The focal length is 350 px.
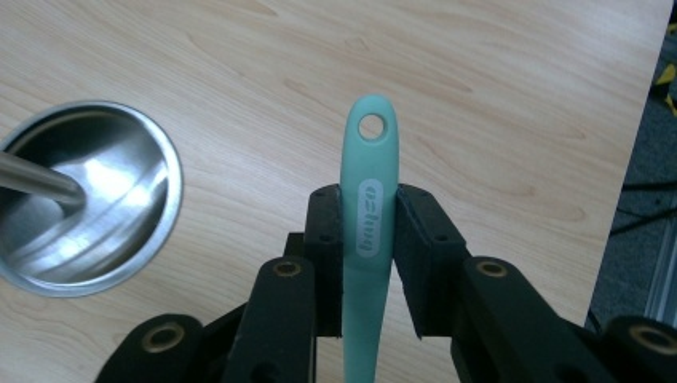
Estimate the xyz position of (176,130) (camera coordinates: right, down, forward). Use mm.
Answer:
(-125, -49, 270)

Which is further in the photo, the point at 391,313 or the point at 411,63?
the point at 411,63

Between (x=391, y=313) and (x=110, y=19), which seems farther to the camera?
(x=110, y=19)

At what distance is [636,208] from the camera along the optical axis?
1037mm

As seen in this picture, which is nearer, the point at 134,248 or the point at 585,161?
the point at 134,248

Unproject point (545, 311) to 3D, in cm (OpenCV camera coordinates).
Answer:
(3.5, 2.0, 5.8)

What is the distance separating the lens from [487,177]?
0.267 meters

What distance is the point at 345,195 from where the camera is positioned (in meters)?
0.103

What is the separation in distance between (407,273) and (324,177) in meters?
0.179

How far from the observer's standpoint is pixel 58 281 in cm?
24.0

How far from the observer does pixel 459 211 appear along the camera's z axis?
0.261 meters

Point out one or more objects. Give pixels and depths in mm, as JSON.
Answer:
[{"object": "teal spatula", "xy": [368, 240], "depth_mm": 105}]

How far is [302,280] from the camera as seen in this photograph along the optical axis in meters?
0.067

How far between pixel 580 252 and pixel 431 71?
7.11 inches

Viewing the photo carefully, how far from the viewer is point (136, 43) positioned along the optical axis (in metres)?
0.285

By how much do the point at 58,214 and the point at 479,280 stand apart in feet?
0.968

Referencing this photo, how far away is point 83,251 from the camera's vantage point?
0.809 ft

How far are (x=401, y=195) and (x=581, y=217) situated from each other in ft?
0.761
